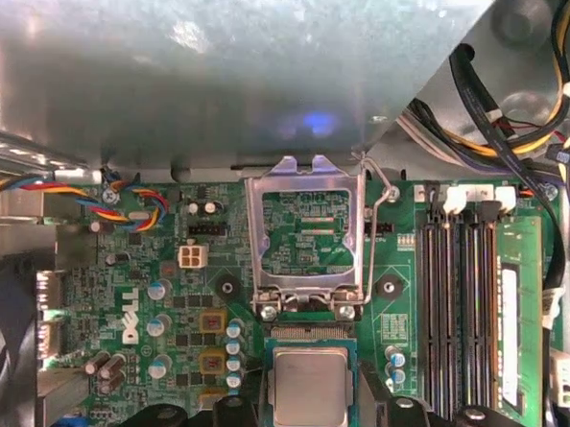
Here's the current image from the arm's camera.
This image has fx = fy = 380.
Let me know whether the cpu seen at (311, 387) is farther from the camera than 0.1 meters.
Yes

depth of the load plate seen at (304, 171)
In metres, please. No need to be exact. Use a full sentence.
The load plate seen at (304, 171) lies at roughly 0.15 meters from the camera.

Between the spot at (142, 246) and the blurred grey panel seen at (224, 76), which is nearer the lens? Use a full sentence.
Of the spot at (142, 246) and the blurred grey panel seen at (224, 76), the one nearer the lens is the blurred grey panel seen at (224, 76).

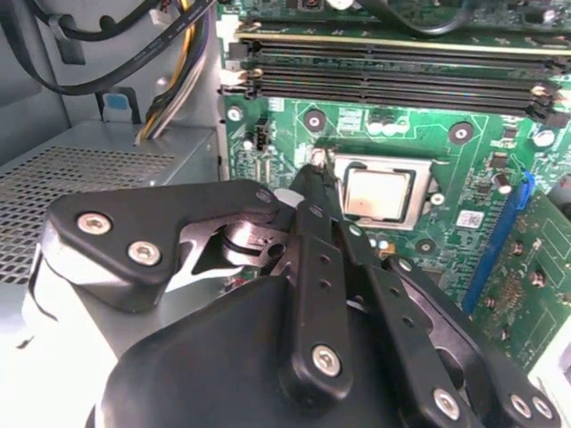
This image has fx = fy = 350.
Let me know whether the cpu seen at (379, 193) is farther from the camera than 0.1 meters.
Yes

depth of the spot at (538, 405)
In metres, please. No need to be exact. Use a full sentence.
The spot at (538, 405) lies at roughly 0.08 meters from the camera.

Between the spot at (339, 78) and the green motherboard seen at (464, 224), which is nearer the lens? Use a full sentence.
Of the spot at (339, 78) and the green motherboard seen at (464, 224), the one nearer the lens is the spot at (339, 78).

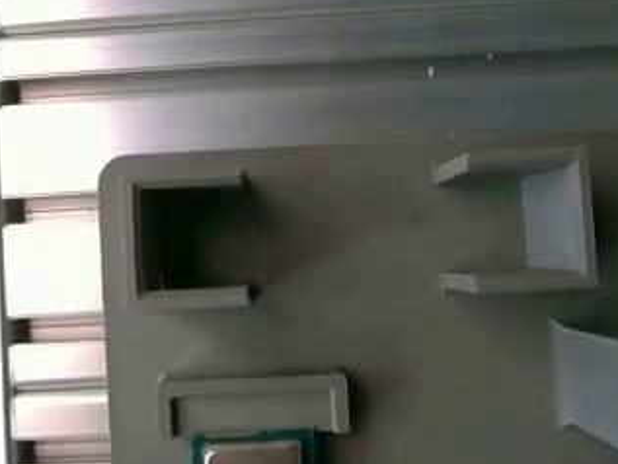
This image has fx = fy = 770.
Let me know whether the fixture plate seen at (453, 383) is farther from the camera than 0.1 meters.
Yes

depth of the spot at (88, 390)
In metres, please. No need to be exact. Use a full sentence.
The spot at (88, 390) lies at roughly 0.25 meters from the camera.

Between the spot at (609, 346) and the spot at (45, 250), which is nearer the lens? Use a full sentence.
Of the spot at (609, 346) and the spot at (45, 250), the one nearer the lens is the spot at (609, 346).

